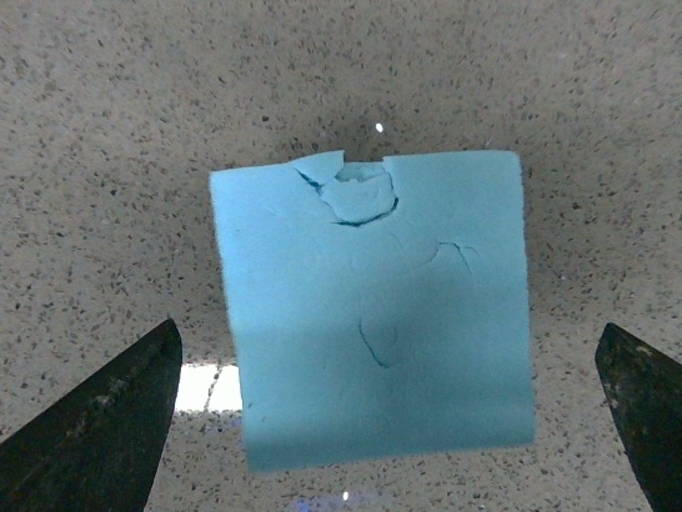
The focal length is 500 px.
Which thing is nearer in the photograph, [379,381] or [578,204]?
[379,381]

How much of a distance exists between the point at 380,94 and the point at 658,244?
14.0cm

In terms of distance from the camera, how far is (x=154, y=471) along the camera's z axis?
9.1 cm

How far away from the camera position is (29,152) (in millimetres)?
204

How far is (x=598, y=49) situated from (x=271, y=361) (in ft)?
0.706

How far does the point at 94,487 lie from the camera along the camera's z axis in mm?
72

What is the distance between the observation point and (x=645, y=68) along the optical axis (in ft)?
0.733

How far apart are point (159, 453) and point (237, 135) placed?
0.149 metres

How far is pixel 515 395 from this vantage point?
9.4 cm

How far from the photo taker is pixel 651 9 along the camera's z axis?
224 mm

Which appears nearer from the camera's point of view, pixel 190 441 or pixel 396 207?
pixel 396 207

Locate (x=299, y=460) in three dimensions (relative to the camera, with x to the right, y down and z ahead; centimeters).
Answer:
(-0.8, 3.8, 9.3)

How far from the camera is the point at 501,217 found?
0.095m

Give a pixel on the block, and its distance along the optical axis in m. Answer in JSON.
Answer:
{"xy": [377, 307], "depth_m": 0.093}

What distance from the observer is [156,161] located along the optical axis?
8.22 inches

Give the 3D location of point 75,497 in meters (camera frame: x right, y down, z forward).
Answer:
(-0.036, 0.033, 0.068)
